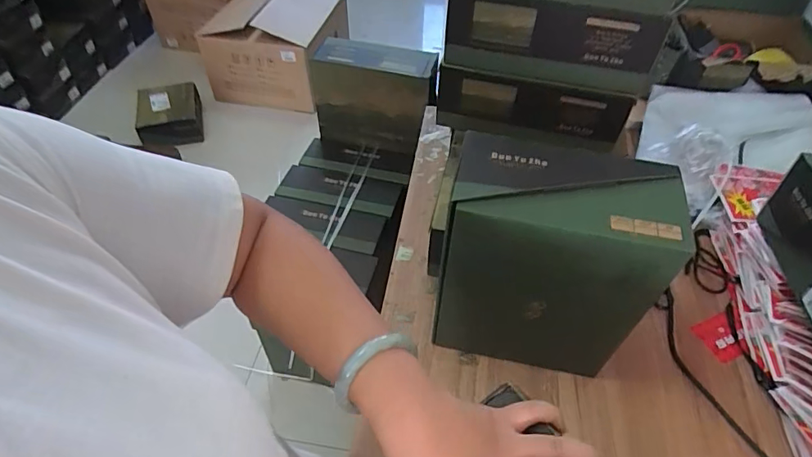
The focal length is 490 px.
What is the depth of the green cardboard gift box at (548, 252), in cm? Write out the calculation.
Endpoints: (448, 208), (693, 254)
True size ≈ 33.2 cm
Apparent size = √((693 − 448)² + (254 − 208)²) = 249 px
Distance = focal length × true size / apparent size = 490 × 33.2 / 249 = 65.3 cm
